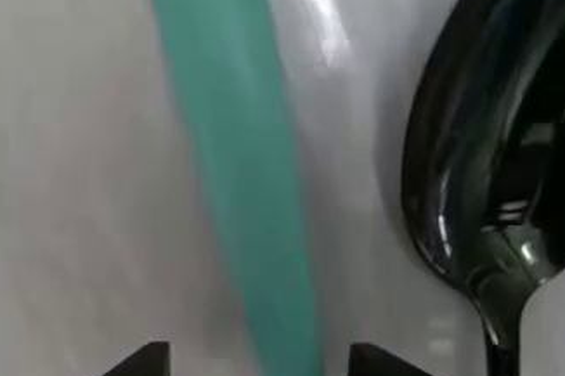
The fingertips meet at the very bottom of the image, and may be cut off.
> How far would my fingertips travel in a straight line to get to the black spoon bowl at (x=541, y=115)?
6.7 centimeters
